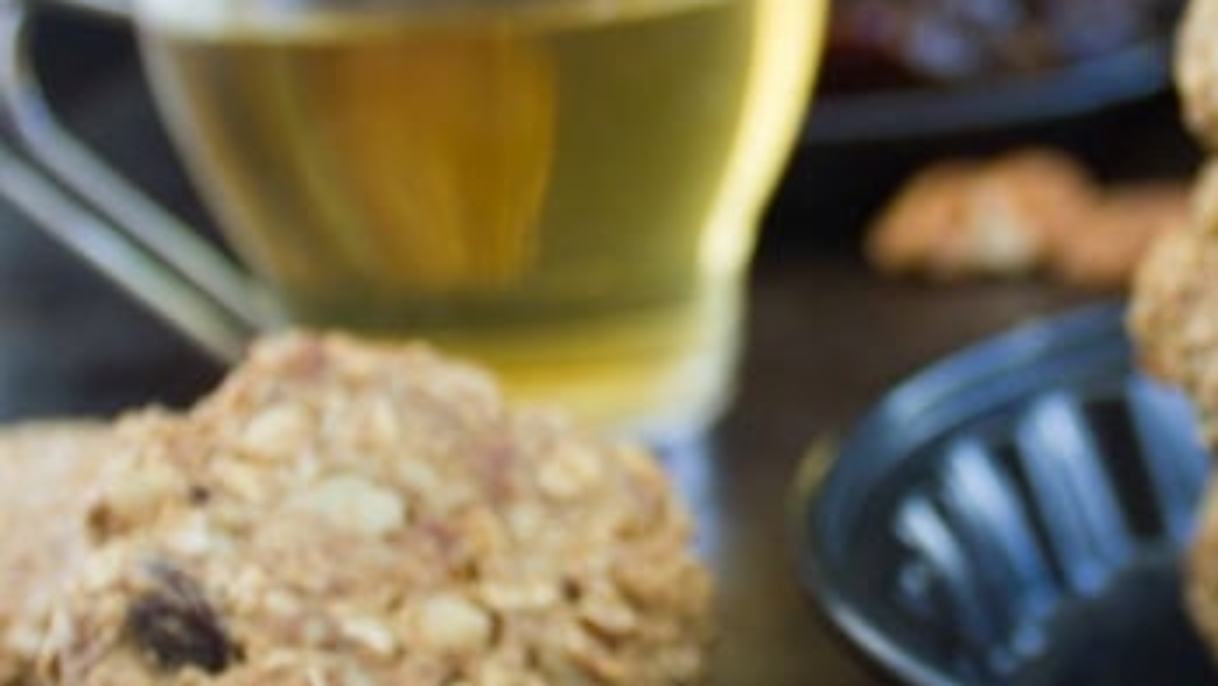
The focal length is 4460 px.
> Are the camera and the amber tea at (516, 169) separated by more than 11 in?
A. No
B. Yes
B
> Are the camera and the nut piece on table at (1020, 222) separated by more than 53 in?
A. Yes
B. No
B
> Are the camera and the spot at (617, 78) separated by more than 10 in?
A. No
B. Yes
B
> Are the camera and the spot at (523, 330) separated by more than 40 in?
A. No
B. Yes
A
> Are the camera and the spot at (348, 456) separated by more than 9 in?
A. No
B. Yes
B
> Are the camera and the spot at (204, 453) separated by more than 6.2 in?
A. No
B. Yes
B
